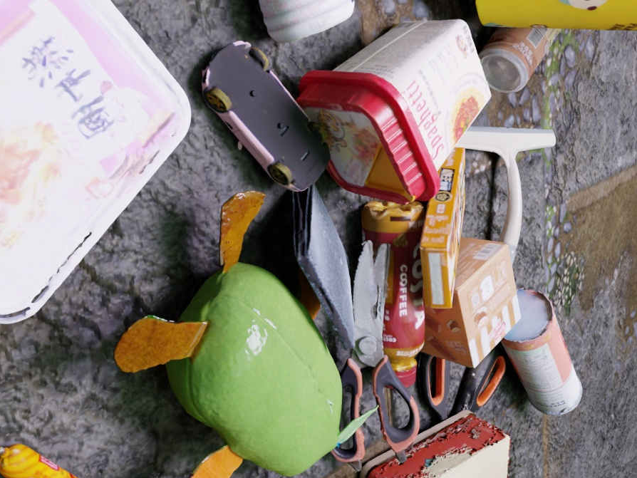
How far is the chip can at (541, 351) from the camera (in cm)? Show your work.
Opposite edges: (517, 290), (563, 414)
Real size across the line of sight: about 16.1 cm
Size in the image = sqrt((563 - 517)^2 + (414 - 290)^2) = 132 px
Focal length: about 650 px
Distance = focal length * real size / size in the image = 650 * 16.1 / 132 = 79.3 cm
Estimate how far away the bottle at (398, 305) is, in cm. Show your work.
Opposite edges: (408, 203), (407, 386)
Real size across the line of sight: about 17.2 cm
Size in the image = sqrt((408 - 407)^2 + (386 - 203)^2) = 183 px
Distance = focal length * real size / size in the image = 650 * 17.2 / 183 = 61.1 cm
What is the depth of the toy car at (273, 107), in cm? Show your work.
Opposite edges: (217, 51), (311, 186)
Real size across the line of sight: about 12.4 cm
Size in the image = sqrt((311 - 217)^2 + (186 - 51)^2) = 165 px
Distance = focal length * real size / size in the image = 650 * 12.4 / 165 = 48.8 cm
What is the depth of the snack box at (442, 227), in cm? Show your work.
Opposite edges: (451, 152), (432, 308)
Real size across the line of sight: about 14.7 cm
Size in the image = sqrt((451 - 432)^2 + (308 - 152)^2) = 157 px
Distance = focal length * real size / size in the image = 650 * 14.7 / 157 = 60.9 cm
